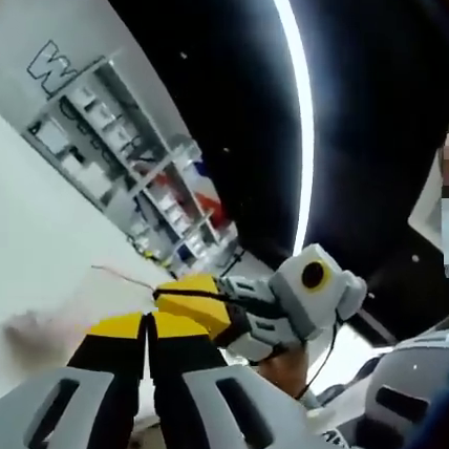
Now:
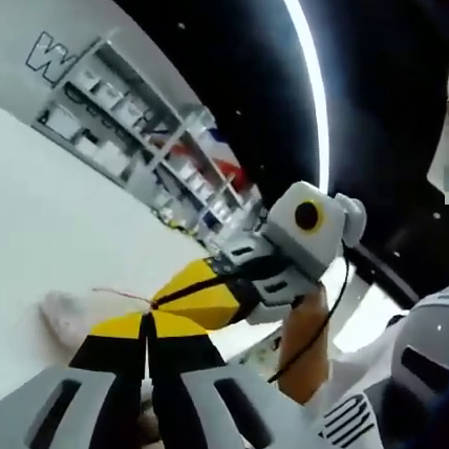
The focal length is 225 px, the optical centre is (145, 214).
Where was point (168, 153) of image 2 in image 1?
[150, 182]
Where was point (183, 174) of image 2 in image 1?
[162, 205]
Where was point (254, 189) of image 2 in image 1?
[232, 226]
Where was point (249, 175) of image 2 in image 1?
[228, 212]
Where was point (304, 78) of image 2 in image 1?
[295, 121]
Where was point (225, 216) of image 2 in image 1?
[199, 251]
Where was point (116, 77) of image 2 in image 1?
[112, 98]
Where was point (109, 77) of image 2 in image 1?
[105, 97]
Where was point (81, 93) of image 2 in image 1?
[74, 110]
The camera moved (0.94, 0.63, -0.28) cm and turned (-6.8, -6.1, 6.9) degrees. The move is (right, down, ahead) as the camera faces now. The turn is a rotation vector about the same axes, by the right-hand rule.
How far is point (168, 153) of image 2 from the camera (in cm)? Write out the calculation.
Match in image 1: (150, 182)
Lens distortion: small
With the camera's turn undone = (150, 182) rotated by (6.8, 6.1, -6.9) degrees = (169, 152)
Parallax in x = 169 - 168 = 1 px, too small to triangulate
Depth: about 333.0 cm
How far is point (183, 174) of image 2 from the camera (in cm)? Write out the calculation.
Match in image 1: (162, 205)
Lens distortion: small
With the camera's turn undone = (162, 205) rotated by (6.8, 6.1, -6.9) degrees = (184, 174)
Parallax in x = 184 - 183 = 1 px, too small to triangulate
Depth: about 319.6 cm
